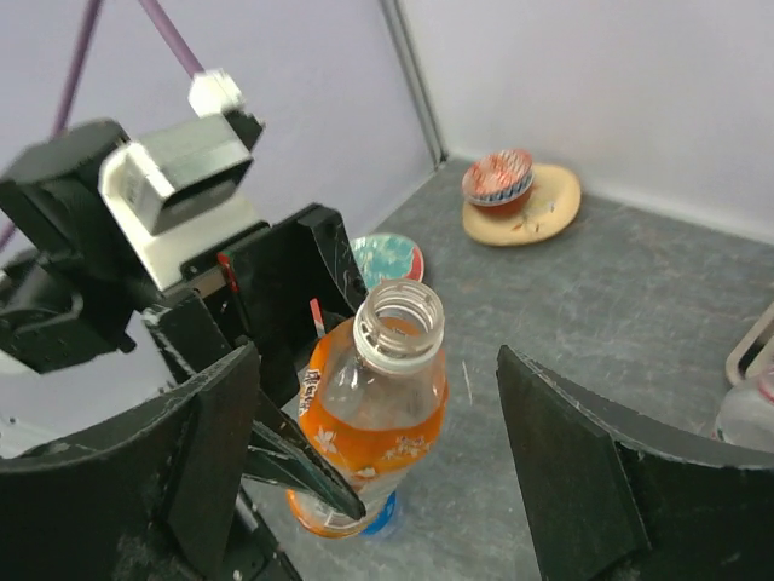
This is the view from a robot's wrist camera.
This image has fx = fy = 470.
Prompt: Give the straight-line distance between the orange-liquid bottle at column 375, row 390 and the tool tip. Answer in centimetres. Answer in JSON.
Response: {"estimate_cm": 2.4}

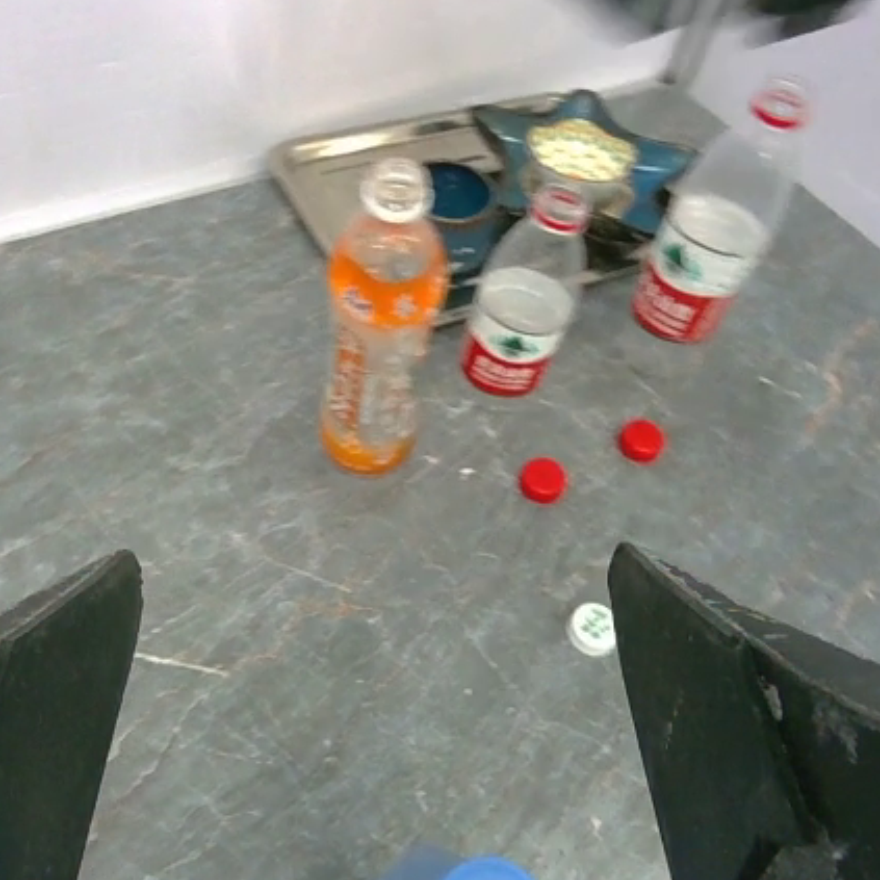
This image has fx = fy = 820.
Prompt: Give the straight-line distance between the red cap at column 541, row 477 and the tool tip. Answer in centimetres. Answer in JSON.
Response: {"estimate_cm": 41.5}

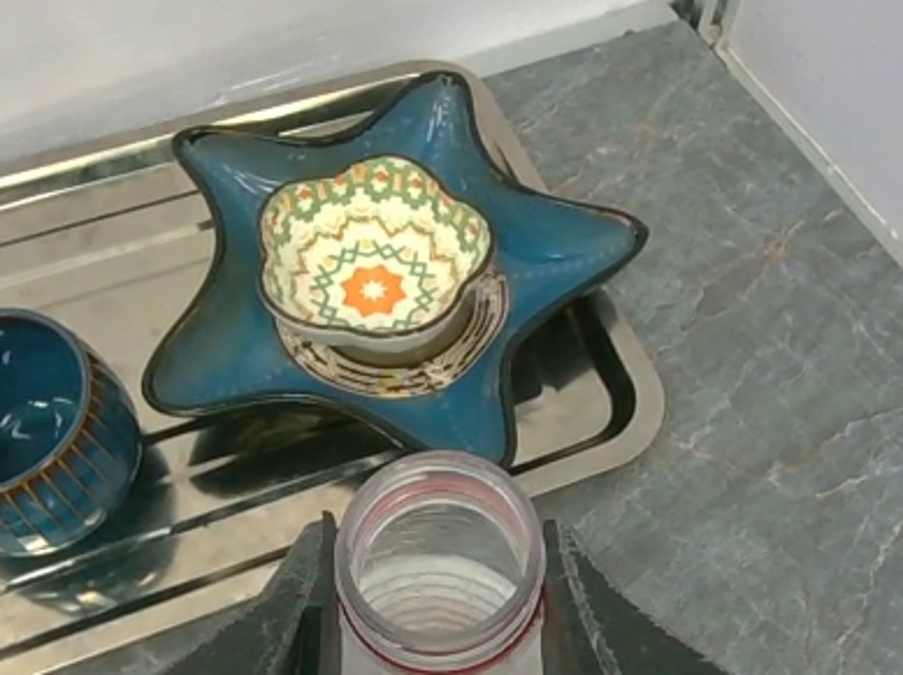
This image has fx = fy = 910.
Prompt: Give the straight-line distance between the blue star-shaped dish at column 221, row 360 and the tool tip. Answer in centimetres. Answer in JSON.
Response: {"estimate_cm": 25.0}

